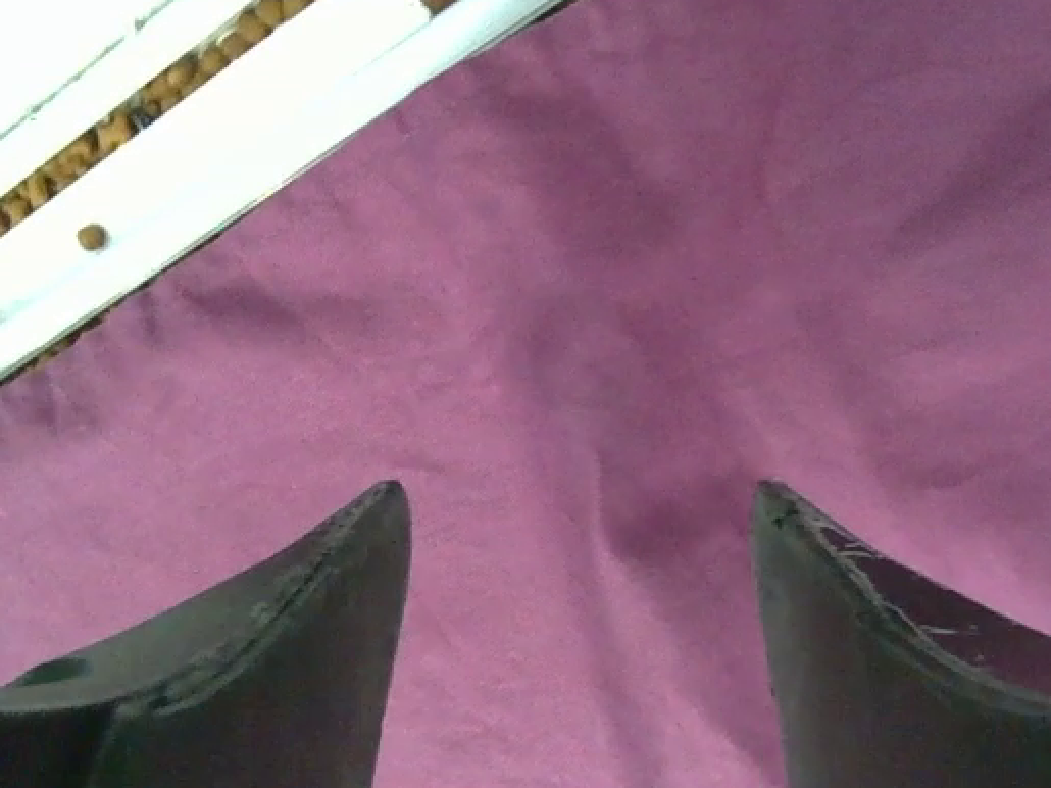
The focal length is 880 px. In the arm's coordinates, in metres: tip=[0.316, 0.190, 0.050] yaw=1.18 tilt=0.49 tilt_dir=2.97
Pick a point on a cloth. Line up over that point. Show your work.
Cloth: pixel (929, 219)
Where the gripper would land: (601, 409)
Offset right in the picture ≈ 0.061 m
Offset up in the picture ≈ 0.041 m
Picture right, in the arm's axes = (cos(yaw), sin(yaw)) = (cos(1.18), sin(1.18)) = (0.381, 0.925)
Picture up, in the arm's axes = (-sin(yaw), cos(yaw)) = (-0.925, 0.381)
Move = offset right · picture right + offset up · picture up = 0.061 · (0.381, 0.925) + 0.041 · (-0.925, 0.381) = (-0.015, 0.072) m
New position = tip + move = (0.316, 0.190) + (-0.015, 0.072) = (0.301, 0.262) m
Length of the move = √((-0.015)² + 0.072²) = 0.074 m
Lined up to begin with (within 0.02 m)? 0.074 ≥ 0.02, so no
